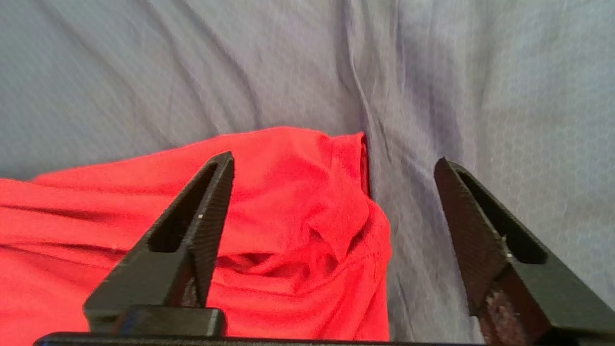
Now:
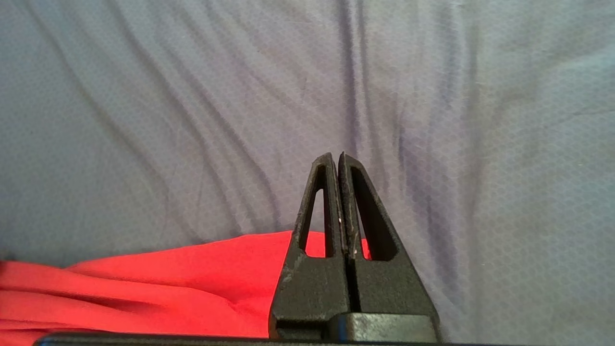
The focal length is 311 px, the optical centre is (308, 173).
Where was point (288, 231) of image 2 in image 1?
[269, 129]
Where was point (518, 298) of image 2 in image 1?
[530, 194]
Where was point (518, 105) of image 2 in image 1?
out of view
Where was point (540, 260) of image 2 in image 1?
[556, 153]
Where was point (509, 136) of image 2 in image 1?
[525, 20]
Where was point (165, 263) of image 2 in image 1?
[134, 170]
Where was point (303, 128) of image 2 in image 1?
[287, 20]
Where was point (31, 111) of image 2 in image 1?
out of view
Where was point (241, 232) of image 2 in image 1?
[217, 133]
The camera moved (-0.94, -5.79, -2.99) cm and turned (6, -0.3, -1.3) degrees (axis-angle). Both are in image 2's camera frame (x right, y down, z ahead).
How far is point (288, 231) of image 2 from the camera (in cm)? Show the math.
Same point in image 1: (269, 129)
Lens distortion: small
With the camera's turn undone = (269, 129) rotated by (-6, 0.3, 1.3) degrees = (272, 161)
Shift in y = 161 - 231 = -70 px
Pixels from centre = 161 - 173 = -12 px
Depth = (focal length · move down - pixels from centre · move ahead) / shift = (311 · (-5.79) - (-12) · (-2.99)) / (-70) = (-1800.69 - 35.88) / (-70) = -1836.57 / (-70) = 26.2 cm
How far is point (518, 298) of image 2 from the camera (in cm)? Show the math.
Same point in image 1: (530, 194)
Lens distortion: small
With the camera's turn undone = (530, 194) rotated by (-6, 0.3, 1.3) degrees = (535, 232)
Shift in y = 232 - 298 = -66 px
Pixels from centre = 232 - 173 = 59 px
Depth = (focal length · move down - pixels from centre · move ahead) / shift = (311 · (-5.79) - 59 · (-2.99)) / (-66) = (-1800.69 - (-176.41)) / (-66) = -1624.28 / (-66) = 24.6 cm
